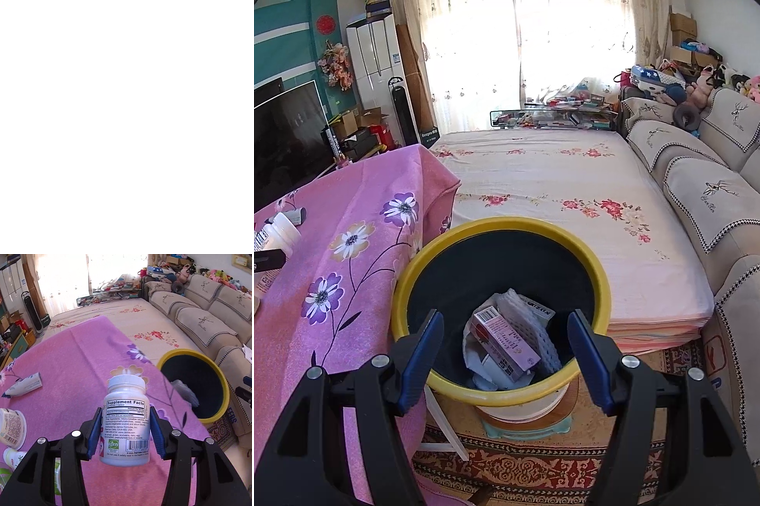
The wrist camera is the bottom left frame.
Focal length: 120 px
The z-distance from the camera to the spot at column 193, row 418 is 0.18 m.
Along the camera's viewing axis, the white tube at column 24, row 386 is 0.19 m out.
Measured from the camera, the white supplement bottle at column 125, row 423 is 0.09 m away.
The pink flowered tablecloth at column 71, row 355 appears at a camera distance of 0.26 m.
The nearer to the camera, of the beige sofa at column 212, row 321 and the spot at column 191, row 363, is the spot at column 191, row 363.
